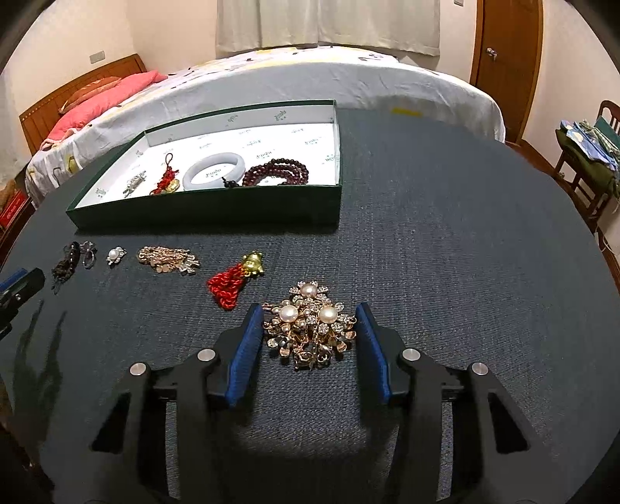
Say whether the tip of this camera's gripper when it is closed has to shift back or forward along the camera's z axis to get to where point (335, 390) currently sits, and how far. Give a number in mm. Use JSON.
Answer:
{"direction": "back", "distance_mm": 26}

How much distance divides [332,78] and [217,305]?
1.549 ft

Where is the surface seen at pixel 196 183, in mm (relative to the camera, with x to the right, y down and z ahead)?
(-119, -70, 223)

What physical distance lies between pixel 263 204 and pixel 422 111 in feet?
1.496

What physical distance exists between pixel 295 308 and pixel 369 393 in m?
0.058

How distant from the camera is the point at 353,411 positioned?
0.313 ft

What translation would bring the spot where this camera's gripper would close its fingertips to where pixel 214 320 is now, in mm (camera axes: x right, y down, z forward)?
(-58, 5, 1)

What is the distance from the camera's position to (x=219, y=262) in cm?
15.8

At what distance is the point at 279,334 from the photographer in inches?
4.53

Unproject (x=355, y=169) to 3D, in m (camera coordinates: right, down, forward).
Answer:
(0.046, -0.081, 0.228)

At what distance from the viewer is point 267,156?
24.5 centimetres

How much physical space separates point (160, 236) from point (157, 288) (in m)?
0.055

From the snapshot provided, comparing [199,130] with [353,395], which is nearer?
[353,395]

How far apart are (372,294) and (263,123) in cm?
28.6

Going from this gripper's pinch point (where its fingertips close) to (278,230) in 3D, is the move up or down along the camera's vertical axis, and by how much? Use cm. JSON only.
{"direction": "up", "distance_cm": 5.1}

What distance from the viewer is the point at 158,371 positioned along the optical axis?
0.213ft

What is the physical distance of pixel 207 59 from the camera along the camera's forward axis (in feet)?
4.392

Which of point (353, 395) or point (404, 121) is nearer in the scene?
point (353, 395)

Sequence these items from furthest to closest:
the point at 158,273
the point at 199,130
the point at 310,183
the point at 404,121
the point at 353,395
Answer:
the point at 404,121 > the point at 199,130 > the point at 310,183 > the point at 158,273 > the point at 353,395

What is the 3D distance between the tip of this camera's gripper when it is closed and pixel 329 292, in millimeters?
19

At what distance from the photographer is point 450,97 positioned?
37.5 centimetres

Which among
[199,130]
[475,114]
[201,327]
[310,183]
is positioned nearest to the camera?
[201,327]

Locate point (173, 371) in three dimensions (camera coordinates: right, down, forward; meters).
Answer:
(-0.049, 0.044, 0.067)

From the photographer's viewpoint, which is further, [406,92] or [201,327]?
[406,92]

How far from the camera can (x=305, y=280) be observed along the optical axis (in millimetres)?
145

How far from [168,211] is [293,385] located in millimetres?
159

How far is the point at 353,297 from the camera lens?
5.39 inches
